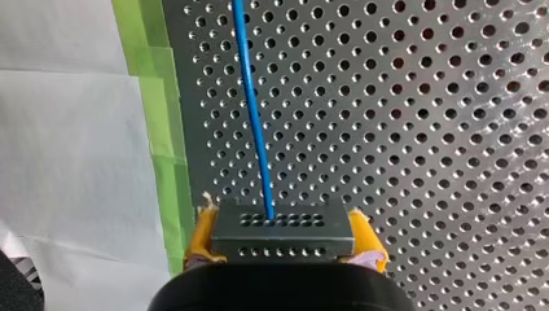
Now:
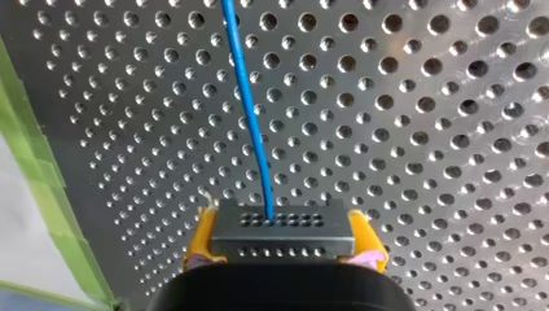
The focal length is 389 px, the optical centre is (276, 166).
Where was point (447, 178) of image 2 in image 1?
[482, 271]
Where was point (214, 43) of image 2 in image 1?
[332, 189]
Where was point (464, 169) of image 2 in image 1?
[493, 266]
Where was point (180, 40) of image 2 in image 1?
[310, 187]
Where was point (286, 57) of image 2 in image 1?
[378, 198]
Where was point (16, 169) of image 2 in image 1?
[164, 265]
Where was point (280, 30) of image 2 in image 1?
[375, 184]
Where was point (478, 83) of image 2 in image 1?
[496, 216]
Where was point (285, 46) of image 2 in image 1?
[377, 192]
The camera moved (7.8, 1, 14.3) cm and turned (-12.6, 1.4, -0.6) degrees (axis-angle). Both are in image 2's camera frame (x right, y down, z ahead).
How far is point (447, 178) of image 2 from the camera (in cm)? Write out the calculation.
In image 1: (482, 271)
Lens distortion: small
Corrected for the turn = (482, 271) rotated by (12.6, -1.4, 0.6) degrees = (463, 184)
Shift in x = 463 - 447 = 16 px
Pixels from centre = 463 - 276 = 187 px
Depth = (focal length * move right - pixels from centre * move ahead) / shift = (389 * 7.8 - 187 * 14.3) / 16 = (3034.2 - 2674.1) / 16 = 360.1 / 16 = 22.5 cm
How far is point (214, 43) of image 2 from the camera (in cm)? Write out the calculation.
In image 1: (332, 189)
Lens distortion: small
Corrected for the turn = (332, 189) rotated by (12.6, -1.4, 0.6) degrees = (323, 103)
Shift in x = 323 - 214 = 109 px
Pixels from centre = 323 - 276 = 47 px
Depth = (focal length * move right - pixels from centre * move ahead) / shift = (389 * 7.8 - 47 * 14.3) / 109 = (3034.2 - 672.1) / 109 = 2362.1 / 109 = 21.7 cm
